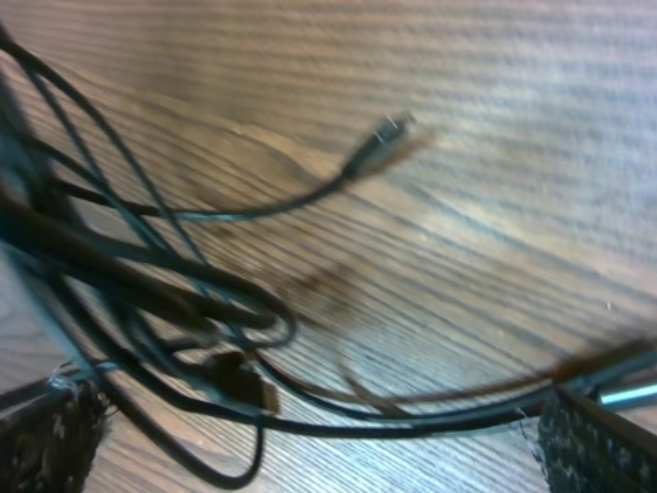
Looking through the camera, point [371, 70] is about 182 millimeters away.
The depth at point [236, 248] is 217 millimeters.
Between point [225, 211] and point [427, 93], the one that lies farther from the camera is point [225, 211].
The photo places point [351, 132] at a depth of 188 millimeters.
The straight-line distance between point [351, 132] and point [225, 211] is 74 millimeters.
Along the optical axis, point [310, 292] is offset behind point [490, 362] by 29 millimeters.
